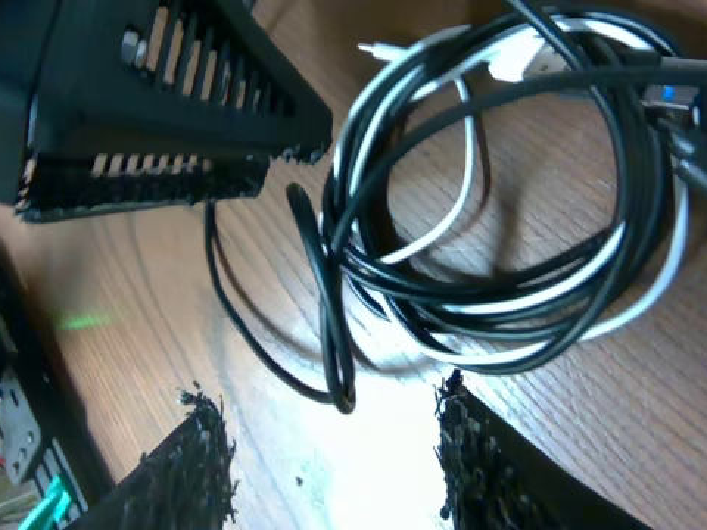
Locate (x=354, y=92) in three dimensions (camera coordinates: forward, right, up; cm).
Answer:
(21.1, 0.0, 7.6)

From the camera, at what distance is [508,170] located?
0.18 metres

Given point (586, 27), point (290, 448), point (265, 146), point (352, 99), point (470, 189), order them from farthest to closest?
point (290, 448) → point (352, 99) → point (470, 189) → point (586, 27) → point (265, 146)

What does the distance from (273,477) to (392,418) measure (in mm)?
80

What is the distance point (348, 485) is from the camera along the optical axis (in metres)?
0.22

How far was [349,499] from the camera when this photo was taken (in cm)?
21.7

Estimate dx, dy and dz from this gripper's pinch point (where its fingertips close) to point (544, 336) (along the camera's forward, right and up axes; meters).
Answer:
(0.069, 0.070, 0.011)

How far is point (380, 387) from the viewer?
0.21 m

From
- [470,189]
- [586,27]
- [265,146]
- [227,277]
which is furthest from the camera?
[227,277]

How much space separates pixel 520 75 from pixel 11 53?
13.7cm

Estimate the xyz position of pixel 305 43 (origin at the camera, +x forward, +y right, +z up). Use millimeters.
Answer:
(225, -23, 105)

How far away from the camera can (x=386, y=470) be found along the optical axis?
0.678ft

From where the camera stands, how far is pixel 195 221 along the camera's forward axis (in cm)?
26.9

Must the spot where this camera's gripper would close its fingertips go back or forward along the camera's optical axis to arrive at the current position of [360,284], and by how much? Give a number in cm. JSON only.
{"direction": "forward", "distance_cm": 9.4}

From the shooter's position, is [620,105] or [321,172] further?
[321,172]

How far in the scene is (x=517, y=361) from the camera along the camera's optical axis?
0.551 ft

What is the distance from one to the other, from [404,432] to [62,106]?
6.73 inches

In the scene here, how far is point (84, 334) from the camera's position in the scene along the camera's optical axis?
33.7 centimetres

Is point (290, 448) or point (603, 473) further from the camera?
point (290, 448)

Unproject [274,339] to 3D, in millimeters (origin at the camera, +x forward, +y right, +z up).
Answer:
(239, -40, -37)

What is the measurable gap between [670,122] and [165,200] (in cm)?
14.9

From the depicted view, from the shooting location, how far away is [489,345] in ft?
0.60

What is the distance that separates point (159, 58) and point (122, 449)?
29.1 centimetres

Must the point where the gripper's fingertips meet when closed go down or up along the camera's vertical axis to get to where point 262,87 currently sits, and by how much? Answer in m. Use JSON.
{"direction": "up", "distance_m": 0.083}

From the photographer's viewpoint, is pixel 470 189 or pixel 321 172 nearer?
pixel 470 189

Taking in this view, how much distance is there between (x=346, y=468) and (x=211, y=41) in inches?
7.18

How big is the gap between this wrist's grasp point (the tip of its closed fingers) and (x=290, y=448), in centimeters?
15.2
